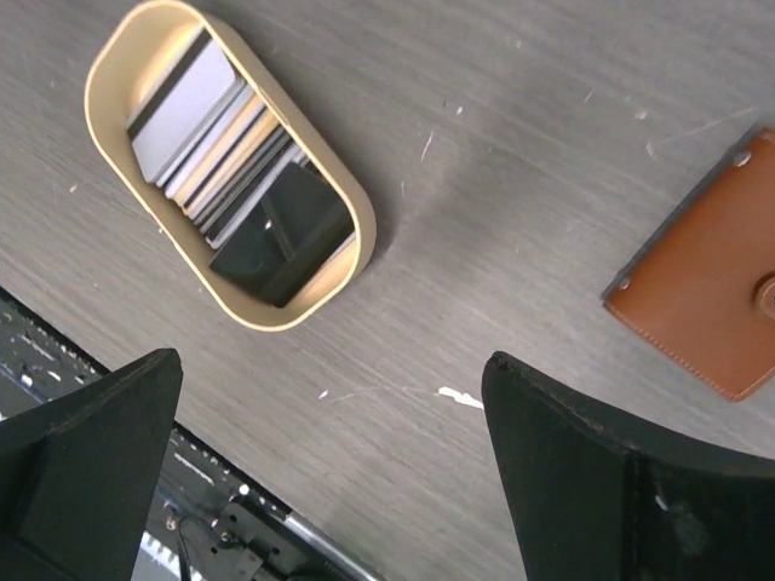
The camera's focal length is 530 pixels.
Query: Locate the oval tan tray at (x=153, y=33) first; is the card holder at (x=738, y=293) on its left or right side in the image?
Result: Right.
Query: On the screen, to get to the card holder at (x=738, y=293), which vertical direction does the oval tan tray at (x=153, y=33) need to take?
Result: Down.
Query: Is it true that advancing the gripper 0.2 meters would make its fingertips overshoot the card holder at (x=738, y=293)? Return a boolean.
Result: True
